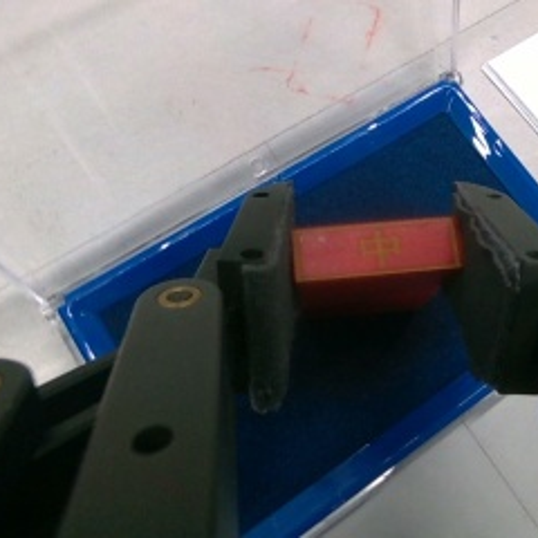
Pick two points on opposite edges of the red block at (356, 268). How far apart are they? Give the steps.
Physical size ≈ 3.3 cm
Endpoints: (294, 273), (459, 261)
Apparent size = sqrt((459 - 294)^2 + (273 - 261)^2) = 165 px
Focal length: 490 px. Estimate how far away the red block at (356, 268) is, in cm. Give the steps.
Depth = focal length * physical size / apparent size = 490 * 3.3 / 165 = 9.8 cm
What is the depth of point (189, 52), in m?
0.166
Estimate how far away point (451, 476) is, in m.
0.135
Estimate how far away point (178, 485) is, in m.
0.048
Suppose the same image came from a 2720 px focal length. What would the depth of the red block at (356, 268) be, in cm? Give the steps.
Depth = focal length * physical size / apparent size = 2720 * 3.3 / 165 = 54.4 cm
